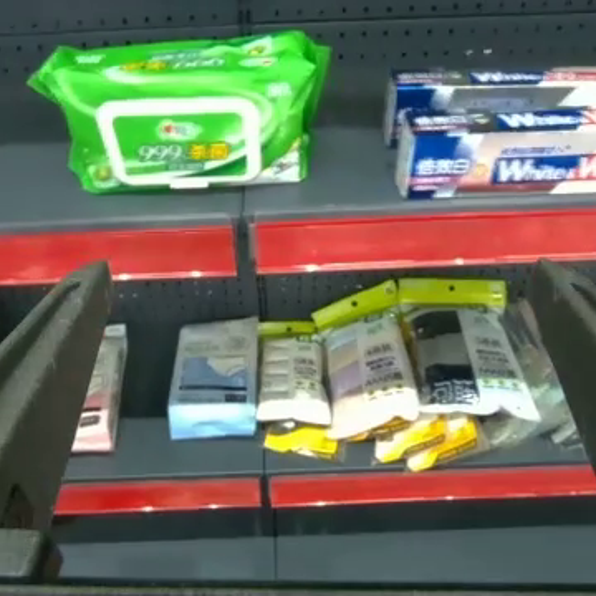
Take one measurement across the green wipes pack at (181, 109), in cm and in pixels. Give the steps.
Real span ≈ 11.0 cm
Endpoints: (176, 42), (187, 187)
Span in the image = √((187 - 176)² + (187 - 42)²) = 145 px
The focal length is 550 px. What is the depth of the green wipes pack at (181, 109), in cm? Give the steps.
Distance = focal length × real span / span in the image = 550 × 11.0 / 145 = 41.7 cm
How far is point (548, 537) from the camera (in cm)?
97.5
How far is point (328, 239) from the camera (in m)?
0.42
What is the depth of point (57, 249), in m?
0.43
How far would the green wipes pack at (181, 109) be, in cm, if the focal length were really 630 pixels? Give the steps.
Distance = focal length × real span / span in the image = 630 × 11.0 / 145 = 47.8 cm
